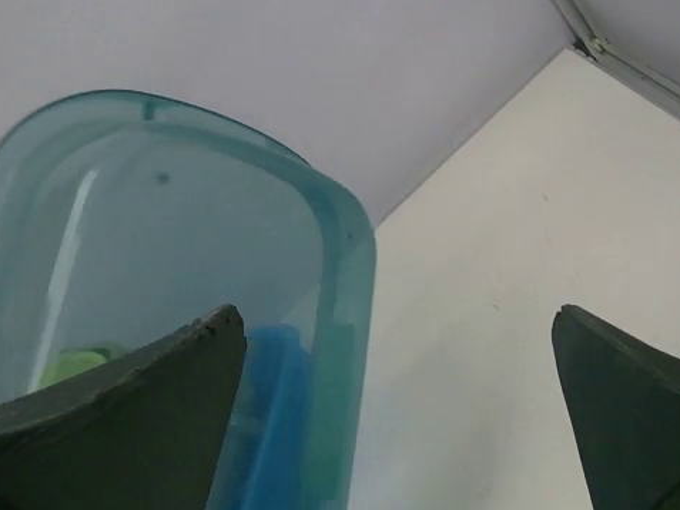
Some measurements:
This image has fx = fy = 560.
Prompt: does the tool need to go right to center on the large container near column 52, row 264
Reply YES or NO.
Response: NO

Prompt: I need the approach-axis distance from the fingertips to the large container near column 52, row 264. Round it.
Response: Around 10 cm to go.

